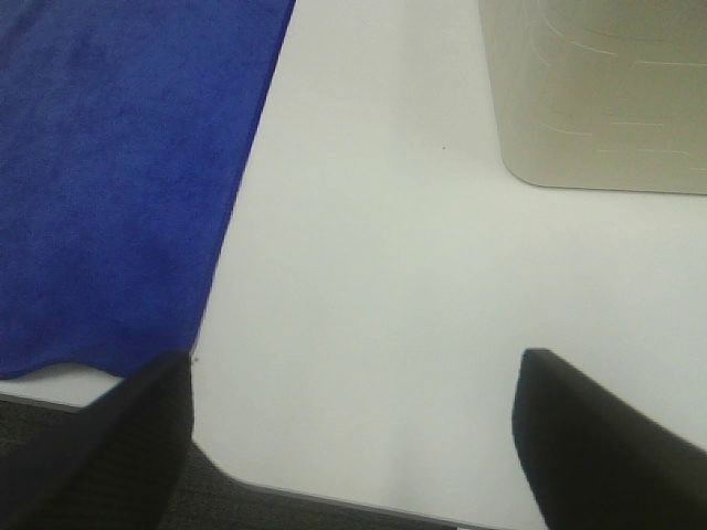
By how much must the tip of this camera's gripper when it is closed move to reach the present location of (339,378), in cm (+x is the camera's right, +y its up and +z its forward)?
(-0.8, -4.5, 20.1)

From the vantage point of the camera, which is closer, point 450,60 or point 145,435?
point 145,435

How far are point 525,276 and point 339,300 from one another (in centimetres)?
11.9

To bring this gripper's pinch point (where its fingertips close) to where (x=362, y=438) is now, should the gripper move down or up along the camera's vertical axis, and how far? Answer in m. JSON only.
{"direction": "down", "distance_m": 0.074}

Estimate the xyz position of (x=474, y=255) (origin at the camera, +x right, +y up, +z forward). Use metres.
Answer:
(0.079, -0.006, 0.362)

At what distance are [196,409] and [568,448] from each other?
257 millimetres

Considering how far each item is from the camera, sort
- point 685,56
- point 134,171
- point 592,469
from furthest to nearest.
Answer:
point 134,171 > point 685,56 > point 592,469

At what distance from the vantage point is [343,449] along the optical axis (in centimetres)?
30.1

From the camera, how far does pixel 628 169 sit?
0.364m

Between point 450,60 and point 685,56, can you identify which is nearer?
point 685,56

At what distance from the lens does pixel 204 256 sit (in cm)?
35.7

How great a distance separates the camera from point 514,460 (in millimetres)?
298

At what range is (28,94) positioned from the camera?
43.0 centimetres

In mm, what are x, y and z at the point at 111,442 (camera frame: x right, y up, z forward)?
(-36, -29, 82)

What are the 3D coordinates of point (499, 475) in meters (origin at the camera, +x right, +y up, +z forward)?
(0.077, -0.121, 0.294)

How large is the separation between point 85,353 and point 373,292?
6.80 inches

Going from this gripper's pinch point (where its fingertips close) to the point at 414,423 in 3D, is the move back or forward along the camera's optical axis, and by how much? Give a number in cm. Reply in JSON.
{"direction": "forward", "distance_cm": 18.7}

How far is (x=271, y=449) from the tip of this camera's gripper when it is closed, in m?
0.203

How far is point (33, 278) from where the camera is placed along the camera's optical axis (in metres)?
0.346

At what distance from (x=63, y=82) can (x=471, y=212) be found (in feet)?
1.080

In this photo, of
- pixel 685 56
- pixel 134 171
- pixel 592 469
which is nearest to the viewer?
pixel 592 469

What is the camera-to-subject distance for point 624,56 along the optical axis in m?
0.284

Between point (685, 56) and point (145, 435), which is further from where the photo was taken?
point (685, 56)

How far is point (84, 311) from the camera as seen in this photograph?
1.096ft

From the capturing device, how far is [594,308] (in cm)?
34.2

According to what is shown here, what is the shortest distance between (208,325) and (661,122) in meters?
0.293

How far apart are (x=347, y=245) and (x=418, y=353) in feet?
0.282
